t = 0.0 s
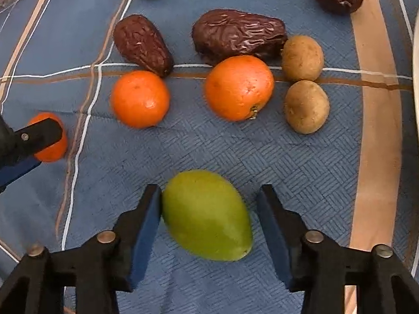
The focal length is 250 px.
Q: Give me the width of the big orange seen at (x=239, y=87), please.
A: Roughly 3.5 cm
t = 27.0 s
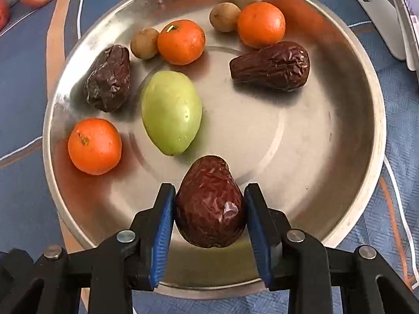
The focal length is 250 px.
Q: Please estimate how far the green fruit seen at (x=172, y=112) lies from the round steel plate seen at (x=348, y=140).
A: Roughly 11.1 cm
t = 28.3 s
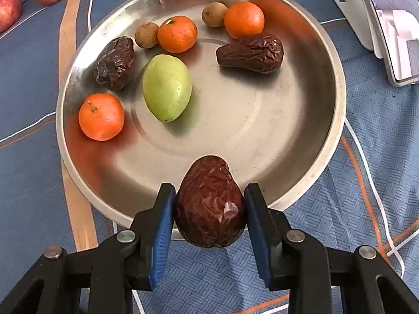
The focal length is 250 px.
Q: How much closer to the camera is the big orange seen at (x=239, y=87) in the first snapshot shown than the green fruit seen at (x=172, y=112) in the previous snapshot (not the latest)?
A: 2.6 cm
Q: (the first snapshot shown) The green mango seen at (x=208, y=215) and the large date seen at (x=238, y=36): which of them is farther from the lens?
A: The large date
